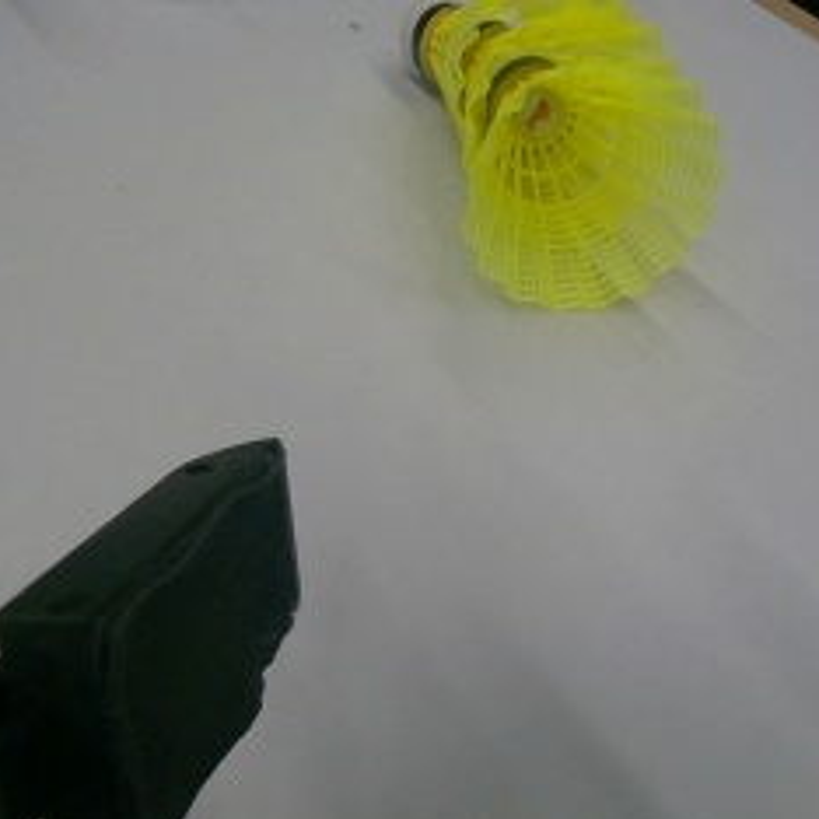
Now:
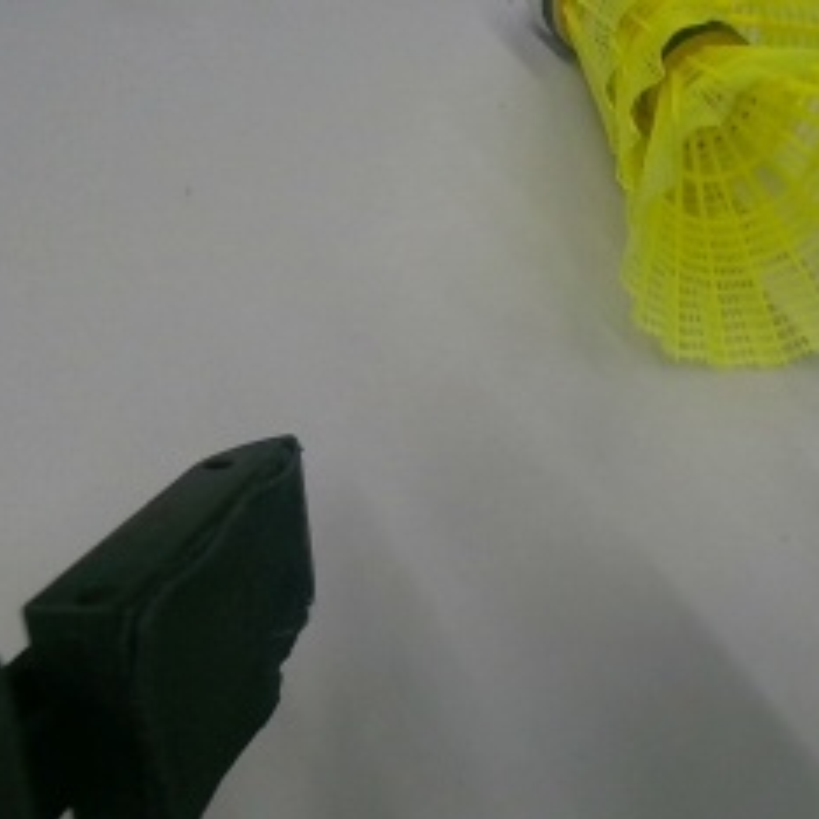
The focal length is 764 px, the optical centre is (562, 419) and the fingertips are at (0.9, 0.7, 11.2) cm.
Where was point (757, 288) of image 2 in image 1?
[582, 254]
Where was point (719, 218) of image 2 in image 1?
[551, 203]
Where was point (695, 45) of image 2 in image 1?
[523, 73]
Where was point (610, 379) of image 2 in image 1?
[468, 322]
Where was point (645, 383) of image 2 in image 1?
[496, 325]
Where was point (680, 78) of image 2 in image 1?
[508, 94]
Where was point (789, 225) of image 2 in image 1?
[604, 206]
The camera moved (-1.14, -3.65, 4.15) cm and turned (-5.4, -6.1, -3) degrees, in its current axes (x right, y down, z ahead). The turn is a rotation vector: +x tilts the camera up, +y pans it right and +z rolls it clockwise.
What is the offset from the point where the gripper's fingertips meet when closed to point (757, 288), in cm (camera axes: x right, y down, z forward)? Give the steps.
Same point in image 1: (582, 254)
Lens distortion: small
With the camera's turn undone = (582, 254) rotated by (5.4, 6.1, 3) degrees = (676, 178)
Shift in y = 178 - 288 = -110 px
Pixels from centre = 178 - 419 = -241 px
Depth = (focal length * move down - pixels from centre * move ahead) / shift = (764 * (-3.65) - (-241) * 4.15) / (-110) = (-2788.6 - (-1000.15)) / (-110) = -1788.45 / (-110) = 16.3 cm
Right of the camera = (x - centre x) * depth / focal length = (757 - 562) * 16.3 / 764 = 4.2 cm
Down from the camera = (y - centre y) * depth / focal length = (288 - 419) * 16.3 / 764 = -2.8 cm
Offset = (right, down, depth) - fingertips = (4.2, -2.8, 16.3) - (0.9, 0.7, 11.2) = (3.3, -3.5, 5.1) cm
Between the fingers? no
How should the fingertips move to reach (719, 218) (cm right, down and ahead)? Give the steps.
Same point in image 1: (551, 203)
Lens distortion: small
With the camera's turn undone = (551, 203) rotated by (5.4, 6.1, 3) degrees = (647, 123)
Shift in y = 123 - 218 = -95 px
Pixels from centre = 123 - 419 = -296 px
Depth = (focal length * move down - pixels from centre * move ahead) / shift = (764 * (-3.65) - (-296) * 4.15) / (-95) = (-2788.6 - (-1228.4)) / (-95) = -1560.2 / (-95) = 16.4 cm
Right of the camera = (x - centre x) * depth / focal length = (719 - 562) * 16.4 / 764 = 3.4 cm
Down from the camera = (y - centre y) * depth / focal length = (218 - 419) * 16.4 / 764 = -4.3 cm
Offset = (right, down, depth) - fingertips = (3.4, -4.3, 16.4) - (0.9, 0.7, 11.2) = (2.5, -5.0, 5.2) cm
Between the fingers? no
